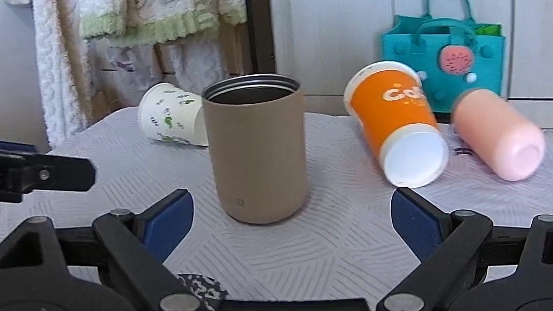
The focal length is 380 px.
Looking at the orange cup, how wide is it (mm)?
68

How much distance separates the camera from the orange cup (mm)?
317

